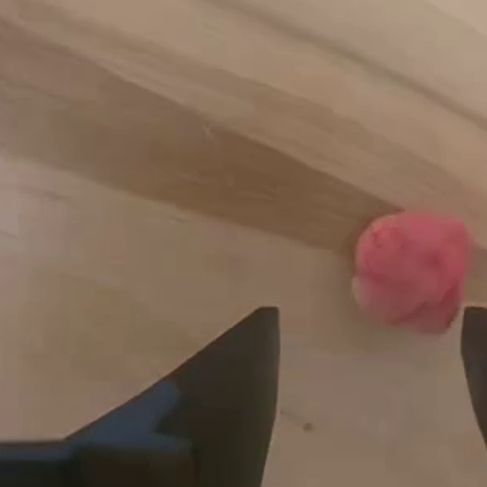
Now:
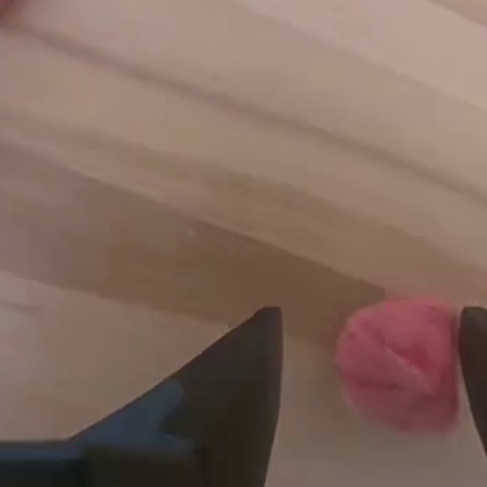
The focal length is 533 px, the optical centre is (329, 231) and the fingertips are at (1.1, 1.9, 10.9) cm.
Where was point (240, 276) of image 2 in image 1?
[258, 182]
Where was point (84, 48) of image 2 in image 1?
out of view
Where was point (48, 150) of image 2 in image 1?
[81, 47]
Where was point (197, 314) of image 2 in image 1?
[217, 214]
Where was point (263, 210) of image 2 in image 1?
[282, 122]
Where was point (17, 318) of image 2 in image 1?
[53, 206]
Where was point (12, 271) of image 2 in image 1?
[45, 161]
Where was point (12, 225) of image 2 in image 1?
[46, 117]
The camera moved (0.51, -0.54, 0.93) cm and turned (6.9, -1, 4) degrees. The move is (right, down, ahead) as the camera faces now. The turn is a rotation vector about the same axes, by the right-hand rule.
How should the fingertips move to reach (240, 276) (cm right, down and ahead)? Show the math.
Match in image 1: (258, 182)
Lens distortion: small
Without the rotation = (258, 182) rotated by (-6.9, 1, -4) degrees = (267, 251)
Parallax in x = 267 − 240 = 27 px
Pixels from centre = 267 − 329 = -62 px
Depth = (focal length × move right − pixels from centre × move ahead) / parallax = (533 × 0.51 − (-62) × 0.93) / 27 = (271.83 − (-57.66)) / 27 = 329.49 / 27 = 12.2 cm
Right of the camera = (x − centre x) × depth / focal length = (240 − 329) × 12.2 / 533 = -2.0 cm
Down from the camera = (y − centre y) × depth / focal length = (276 − 231) × 12.2 / 533 = 1.0 cm
Offset = (right, down, depth) − fingertips = (-2.0, 1.0, 12.2) − (1.1, 1.9, 10.9) = (-3.1, -0.9, 1.3) cm
Would closing now pinch that exact spot? maybe
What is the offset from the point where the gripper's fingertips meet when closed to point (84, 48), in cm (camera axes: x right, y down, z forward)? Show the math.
Match in image 1: out of view, so can't triangulate
Depth ≈ 11.5 cm
Right of the camera = (x − centre x) × depth / focal length = (84 − 329) × 11.5 / 533 = -5.3 cm
Down from the camera = (y − centre y) × depth / focal length = (48 − 231) × 11.5 / 533 = -3.9 cm
Offset = (right, down, depth) − fingertips = (-5.3, -3.9, 11.5) − (1.1, 1.9, 10.9) = (-6.4, -5.8, 0.6) cm
Would closing now pinch that exact spot? no
